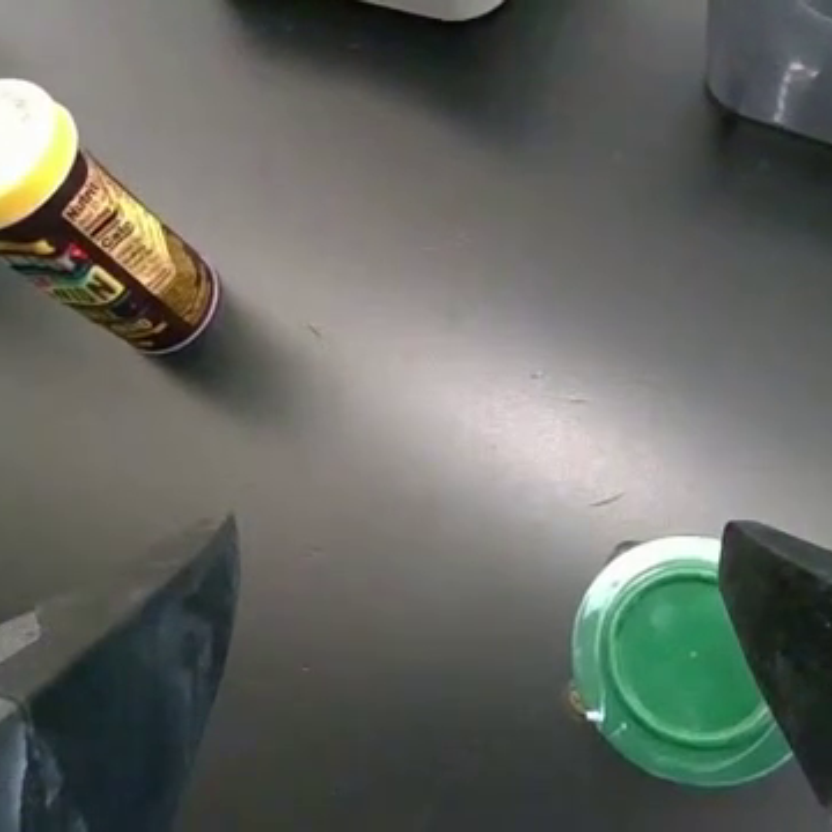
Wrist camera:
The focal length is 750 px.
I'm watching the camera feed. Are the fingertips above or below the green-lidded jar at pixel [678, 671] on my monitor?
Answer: above
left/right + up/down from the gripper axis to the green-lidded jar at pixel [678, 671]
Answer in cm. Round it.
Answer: right by 4 cm, then down by 4 cm
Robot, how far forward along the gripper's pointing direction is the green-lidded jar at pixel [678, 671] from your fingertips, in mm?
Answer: 16 mm
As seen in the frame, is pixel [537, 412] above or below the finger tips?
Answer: above
